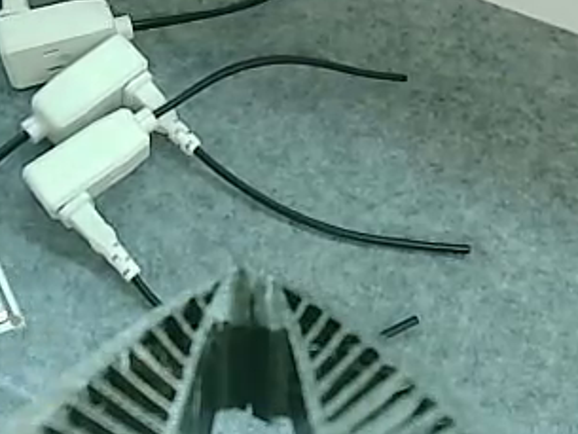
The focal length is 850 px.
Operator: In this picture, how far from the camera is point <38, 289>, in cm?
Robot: Around 34.7 cm.
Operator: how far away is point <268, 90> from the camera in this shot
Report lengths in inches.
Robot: Around 15.4 in.
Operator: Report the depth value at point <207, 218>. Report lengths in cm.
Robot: I'd estimate 36.5 cm.
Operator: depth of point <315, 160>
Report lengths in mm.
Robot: Point <315, 160> sits about 380 mm away.
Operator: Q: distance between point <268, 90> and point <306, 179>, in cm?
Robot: The distance is about 4.8 cm.
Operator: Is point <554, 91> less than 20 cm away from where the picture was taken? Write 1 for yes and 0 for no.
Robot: 0
